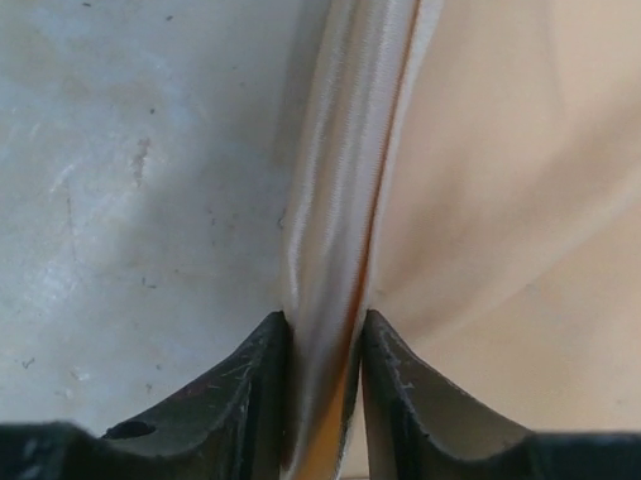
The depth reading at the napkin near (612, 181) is 6.3in.
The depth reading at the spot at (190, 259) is 5.7in.
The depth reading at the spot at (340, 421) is 5.6in.
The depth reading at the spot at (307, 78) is 5.6in.
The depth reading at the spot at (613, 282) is 6.7in.
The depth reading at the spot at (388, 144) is 5.5in.
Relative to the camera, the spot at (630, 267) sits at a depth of 6.7in.
